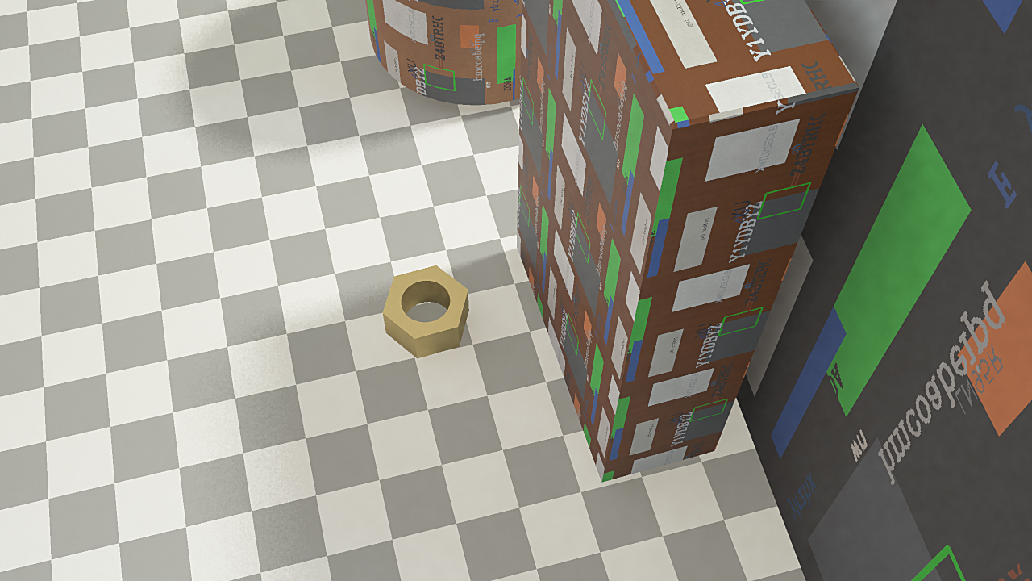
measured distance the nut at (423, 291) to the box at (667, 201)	0.166 m
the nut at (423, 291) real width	0.028 m
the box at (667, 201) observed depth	0.223 m
